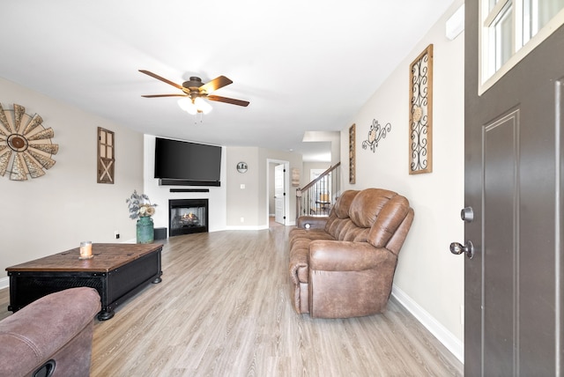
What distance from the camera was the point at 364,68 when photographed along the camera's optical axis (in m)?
2.36

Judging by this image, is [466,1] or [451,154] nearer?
[466,1]

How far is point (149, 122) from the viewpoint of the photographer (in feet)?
13.9

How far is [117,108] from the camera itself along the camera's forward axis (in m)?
3.53

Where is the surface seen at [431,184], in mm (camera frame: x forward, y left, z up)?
(1793, -1148, 30)

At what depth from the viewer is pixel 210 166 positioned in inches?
231

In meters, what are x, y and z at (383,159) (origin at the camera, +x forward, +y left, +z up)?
(2.67, -1.17, 0.33)

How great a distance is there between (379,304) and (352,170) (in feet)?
7.75

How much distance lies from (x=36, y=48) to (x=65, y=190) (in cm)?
201

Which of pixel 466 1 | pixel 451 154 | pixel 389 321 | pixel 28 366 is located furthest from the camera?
pixel 389 321

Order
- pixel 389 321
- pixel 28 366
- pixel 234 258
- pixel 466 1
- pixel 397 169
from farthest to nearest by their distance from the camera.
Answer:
pixel 234 258 > pixel 397 169 > pixel 389 321 > pixel 466 1 > pixel 28 366

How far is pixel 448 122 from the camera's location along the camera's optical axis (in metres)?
1.59

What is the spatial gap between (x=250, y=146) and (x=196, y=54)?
13.9 ft

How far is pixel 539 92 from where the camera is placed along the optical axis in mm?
534

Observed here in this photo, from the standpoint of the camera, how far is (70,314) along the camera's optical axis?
0.86m

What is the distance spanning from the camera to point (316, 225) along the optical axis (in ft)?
12.0

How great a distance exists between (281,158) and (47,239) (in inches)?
208

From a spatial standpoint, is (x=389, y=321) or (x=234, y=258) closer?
(x=389, y=321)

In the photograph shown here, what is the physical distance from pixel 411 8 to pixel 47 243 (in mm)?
4681

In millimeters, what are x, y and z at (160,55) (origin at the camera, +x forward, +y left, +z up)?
(2129, 1106, 1211)

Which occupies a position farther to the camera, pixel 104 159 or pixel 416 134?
pixel 104 159

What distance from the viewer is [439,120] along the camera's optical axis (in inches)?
66.6

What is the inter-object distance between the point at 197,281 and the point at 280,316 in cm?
126
